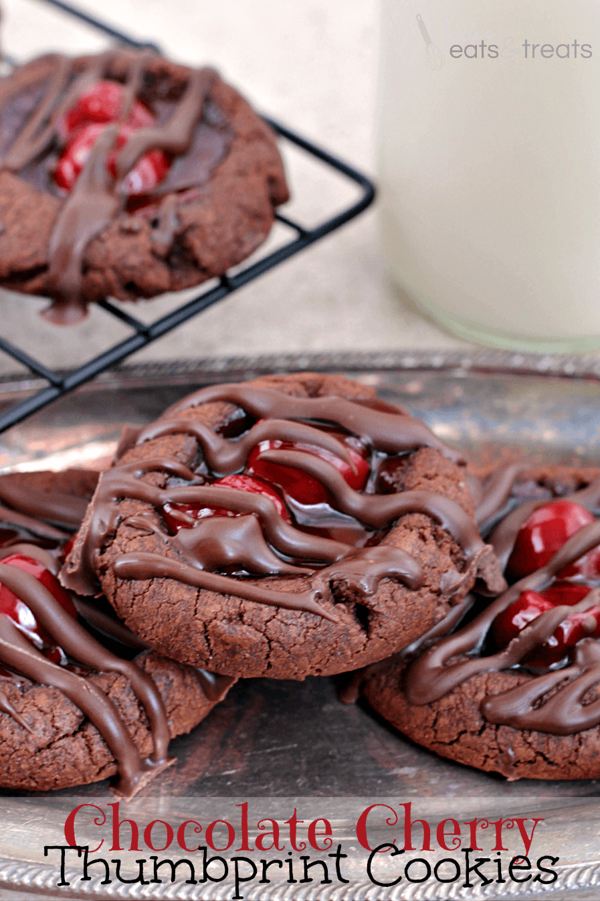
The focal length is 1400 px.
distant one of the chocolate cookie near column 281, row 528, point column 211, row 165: point column 211, row 165
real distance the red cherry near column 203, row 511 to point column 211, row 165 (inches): 4
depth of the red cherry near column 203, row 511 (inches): 9
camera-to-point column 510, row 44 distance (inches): 10
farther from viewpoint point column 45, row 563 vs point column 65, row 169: point column 65, row 169
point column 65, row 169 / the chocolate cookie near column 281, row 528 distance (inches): 4
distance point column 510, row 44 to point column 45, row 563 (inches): 5
